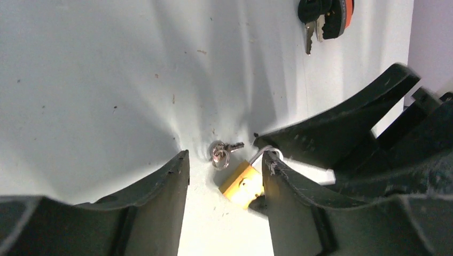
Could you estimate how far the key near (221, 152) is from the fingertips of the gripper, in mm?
27
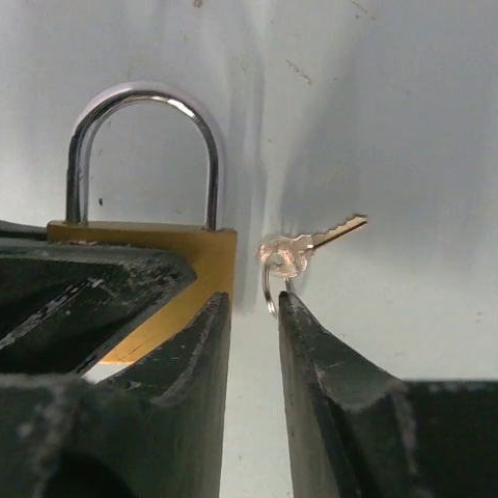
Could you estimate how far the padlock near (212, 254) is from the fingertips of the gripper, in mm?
26
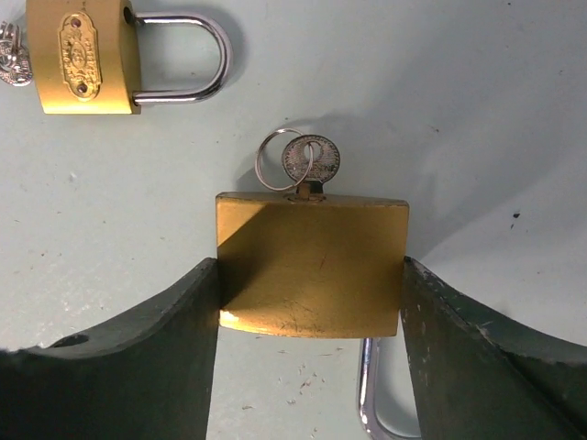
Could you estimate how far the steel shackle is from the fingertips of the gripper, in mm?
64
